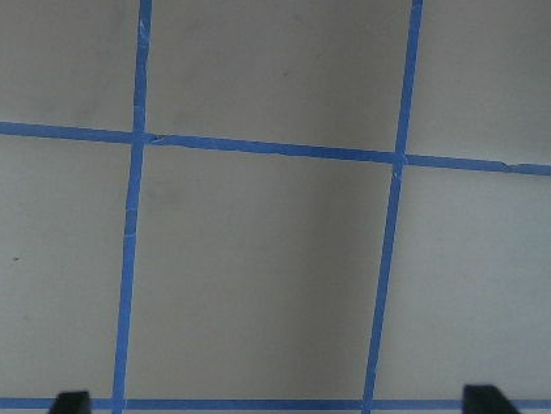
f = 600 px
The camera's distance to the spot at <488, 270> comes out to 59.4cm.
The spot at <337, 33> and the spot at <280, 63> sit about 5.6cm from each other.
In this image, the depth of the spot at <280, 63> is roughly 51.3cm.
